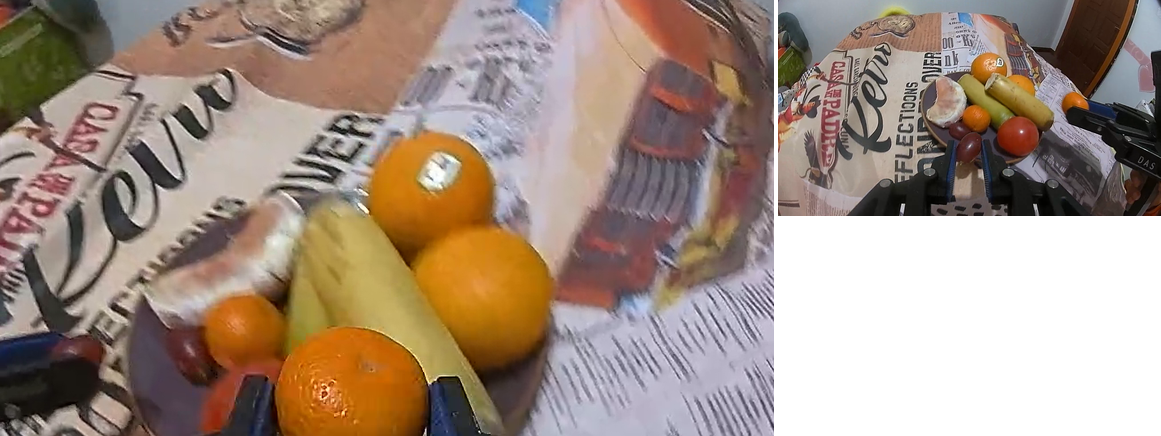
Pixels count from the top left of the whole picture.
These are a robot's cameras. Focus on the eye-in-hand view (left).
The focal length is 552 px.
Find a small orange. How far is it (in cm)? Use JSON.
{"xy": [352, 401], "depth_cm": 10.9}
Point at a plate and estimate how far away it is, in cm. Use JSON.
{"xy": [519, 393], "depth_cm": 21.0}
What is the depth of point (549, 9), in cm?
43.9
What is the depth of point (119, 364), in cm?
27.2
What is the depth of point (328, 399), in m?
0.11
